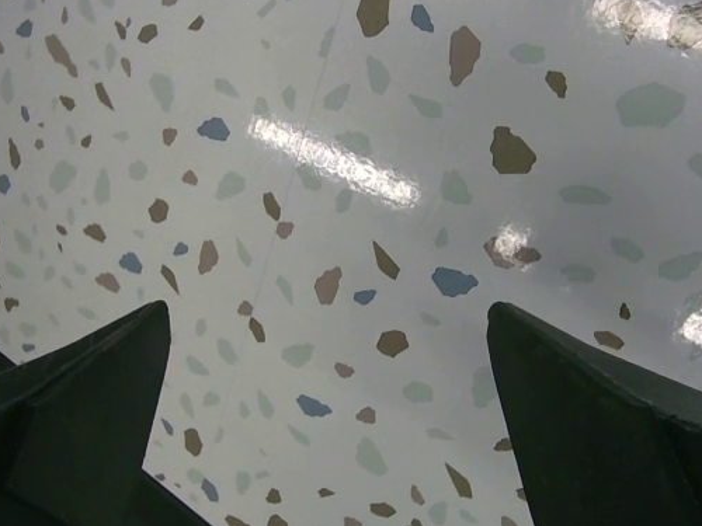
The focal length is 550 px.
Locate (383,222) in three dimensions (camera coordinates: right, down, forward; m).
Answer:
(0.014, -0.017, 0.237)

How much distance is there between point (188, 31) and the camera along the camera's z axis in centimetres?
25.7

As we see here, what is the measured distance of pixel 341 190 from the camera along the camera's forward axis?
0.793 ft

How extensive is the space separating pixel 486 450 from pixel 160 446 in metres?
0.21

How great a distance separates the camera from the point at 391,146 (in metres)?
0.23

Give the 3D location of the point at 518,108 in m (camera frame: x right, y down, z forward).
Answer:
(0.061, -0.056, 0.201)

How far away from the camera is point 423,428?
0.25 m

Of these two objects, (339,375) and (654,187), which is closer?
(654,187)

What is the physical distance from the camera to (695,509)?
0.07m

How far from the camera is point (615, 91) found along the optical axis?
0.609ft

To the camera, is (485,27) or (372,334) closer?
(485,27)

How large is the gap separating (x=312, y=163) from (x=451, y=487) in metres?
0.16

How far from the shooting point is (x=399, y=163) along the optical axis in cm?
22.7

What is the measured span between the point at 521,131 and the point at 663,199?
0.05 metres

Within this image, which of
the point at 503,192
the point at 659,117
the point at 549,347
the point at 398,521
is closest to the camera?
the point at 549,347

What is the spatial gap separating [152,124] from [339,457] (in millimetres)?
197

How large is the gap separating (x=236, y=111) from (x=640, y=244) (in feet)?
0.59

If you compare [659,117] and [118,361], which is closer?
[118,361]

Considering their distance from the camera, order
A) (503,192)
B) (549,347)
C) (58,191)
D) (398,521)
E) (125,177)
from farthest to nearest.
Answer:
(58,191) → (125,177) → (398,521) → (503,192) → (549,347)

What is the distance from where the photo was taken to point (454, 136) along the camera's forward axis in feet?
0.70

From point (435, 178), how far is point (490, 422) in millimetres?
106

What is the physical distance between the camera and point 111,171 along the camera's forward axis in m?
0.30

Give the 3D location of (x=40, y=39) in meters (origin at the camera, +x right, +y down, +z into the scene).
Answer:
(-0.178, -0.128, 0.304)
